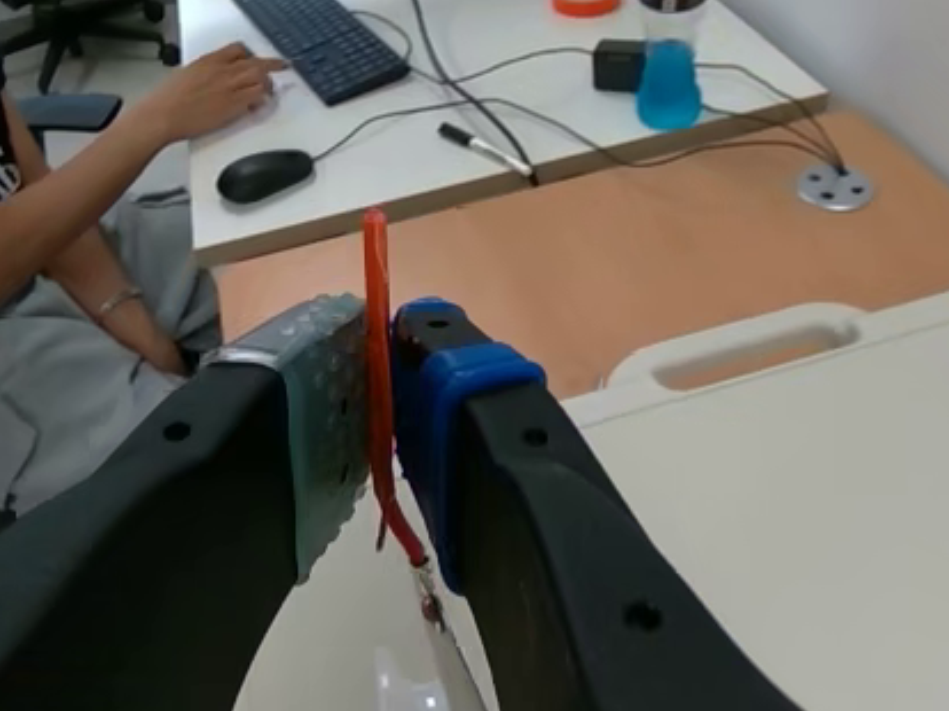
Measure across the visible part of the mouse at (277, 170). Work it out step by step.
Actual size ≈ 10.0 cm
Edge pixels: (221, 190), (312, 159)
Apparent size = √((312 - 221)² + (190 - 159)²) = 96 px
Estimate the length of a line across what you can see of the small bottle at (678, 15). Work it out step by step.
Actual size ≈ 5.3 cm
Edge pixels: (644, 15), (699, 16)
Apparent size = √((699 - 644)² + (16 - 15)²) = 55 px
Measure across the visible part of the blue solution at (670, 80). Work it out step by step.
Actual size ≈ 9.0 cm
Edge pixels: (670, 40), (670, 129)
Apparent size = 129 - 40 = 89 px
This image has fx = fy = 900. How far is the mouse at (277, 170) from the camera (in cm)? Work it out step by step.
Depth = focal length · actual size / apparent size = 900 · 10.0 / 96 = 93.8 cm
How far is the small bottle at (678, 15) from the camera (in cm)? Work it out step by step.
Depth = focal length · actual size / apparent size = 900 · 5.3 / 55 = 86.7 cm
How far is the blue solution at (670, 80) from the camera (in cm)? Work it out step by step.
Depth = focal length · actual size / apparent size = 900 · 9.0 / 89 = 91.0 cm
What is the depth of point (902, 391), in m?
0.41
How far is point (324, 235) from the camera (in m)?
0.90
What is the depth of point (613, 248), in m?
0.83
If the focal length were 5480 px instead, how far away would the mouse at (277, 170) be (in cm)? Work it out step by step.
Depth = focal length · actual size / apparent size = 5480 · 10.0 / 96 = 570.8 cm
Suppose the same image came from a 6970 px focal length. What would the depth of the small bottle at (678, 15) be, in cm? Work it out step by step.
Depth = focal length · actual size / apparent size = 6970 · 5.3 / 55 = 671.7 cm
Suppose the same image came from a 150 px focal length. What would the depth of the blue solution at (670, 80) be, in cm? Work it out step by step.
Depth = focal length · actual size / apparent size = 150 · 9.0 / 89 = 15.2 cm
